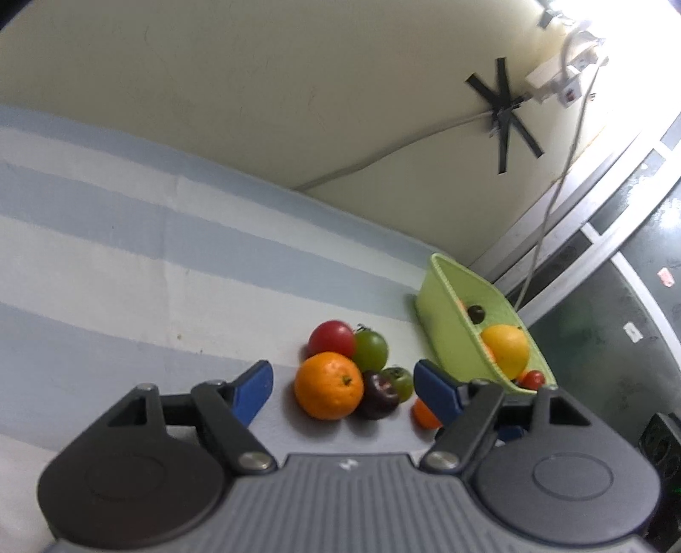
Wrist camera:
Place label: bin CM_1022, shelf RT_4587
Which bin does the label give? CM_1022
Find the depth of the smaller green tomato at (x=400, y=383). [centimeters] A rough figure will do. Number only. 19
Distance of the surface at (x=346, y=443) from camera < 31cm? Yes
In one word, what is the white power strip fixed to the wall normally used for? Electricity
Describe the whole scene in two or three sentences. A black gripper with two blue-tipped fingers is reaching toward a small group of colourful round fruits on a grey and white striped surface. A light green container holding more fruit sits to the right. Behind them is a pale wall with a cable and strips of black tape on it.
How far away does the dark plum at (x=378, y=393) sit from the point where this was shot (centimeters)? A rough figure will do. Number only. 17
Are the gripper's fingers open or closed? The gripper's fingers are open.
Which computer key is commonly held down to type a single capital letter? The Shift key
